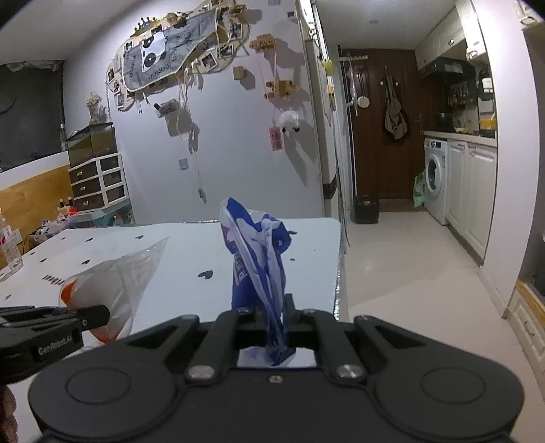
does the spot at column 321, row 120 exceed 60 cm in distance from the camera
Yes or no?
yes
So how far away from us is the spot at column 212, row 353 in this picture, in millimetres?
64 mm
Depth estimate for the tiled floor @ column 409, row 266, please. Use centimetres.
165.5 cm
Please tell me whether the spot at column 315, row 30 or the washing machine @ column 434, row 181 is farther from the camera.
the washing machine @ column 434, row 181
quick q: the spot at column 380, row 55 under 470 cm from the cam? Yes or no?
yes
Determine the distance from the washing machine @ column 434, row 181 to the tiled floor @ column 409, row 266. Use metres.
1.188 m
